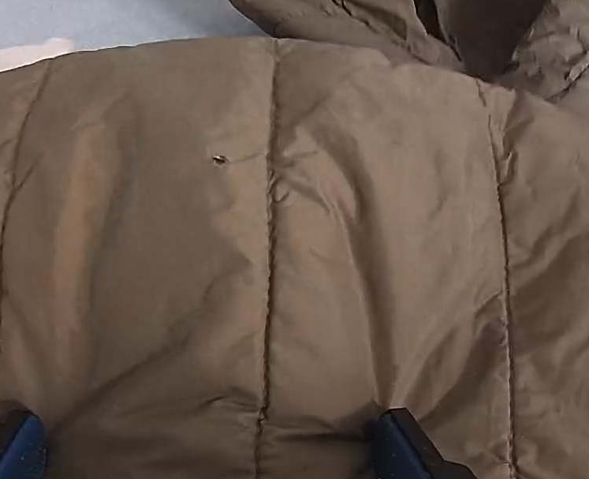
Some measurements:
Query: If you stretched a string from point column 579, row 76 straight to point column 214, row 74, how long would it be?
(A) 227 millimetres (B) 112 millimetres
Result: A
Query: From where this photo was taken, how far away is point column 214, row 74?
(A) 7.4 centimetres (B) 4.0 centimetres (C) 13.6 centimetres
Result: C
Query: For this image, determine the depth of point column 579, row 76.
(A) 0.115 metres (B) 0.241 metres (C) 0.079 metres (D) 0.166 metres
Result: B
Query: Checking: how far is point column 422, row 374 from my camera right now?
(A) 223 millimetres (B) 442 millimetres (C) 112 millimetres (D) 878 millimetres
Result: C
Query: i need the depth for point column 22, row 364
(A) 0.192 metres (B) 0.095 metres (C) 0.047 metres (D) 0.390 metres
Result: B
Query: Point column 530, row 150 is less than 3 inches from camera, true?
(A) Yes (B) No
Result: B
